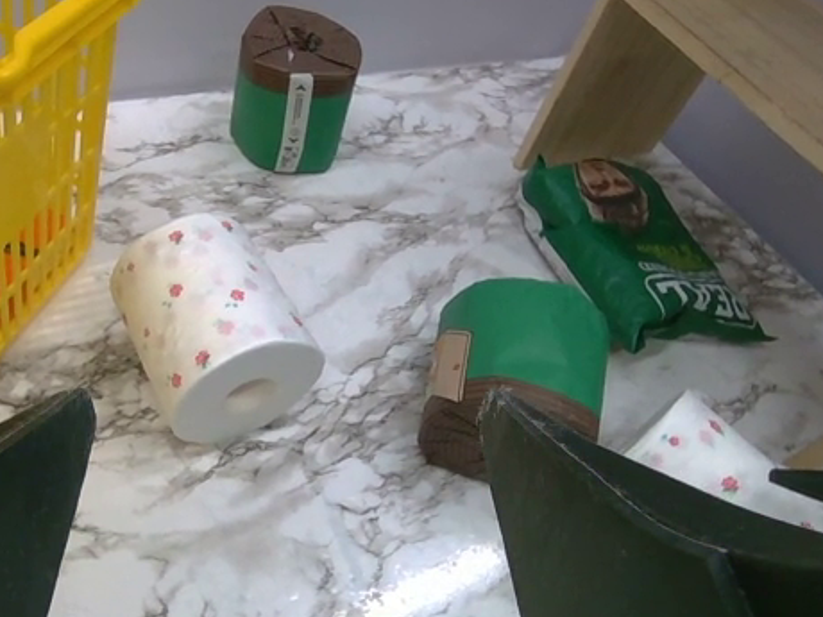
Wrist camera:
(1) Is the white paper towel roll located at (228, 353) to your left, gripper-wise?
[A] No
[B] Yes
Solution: B
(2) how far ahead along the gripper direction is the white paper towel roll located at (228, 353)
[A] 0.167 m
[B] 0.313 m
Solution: A
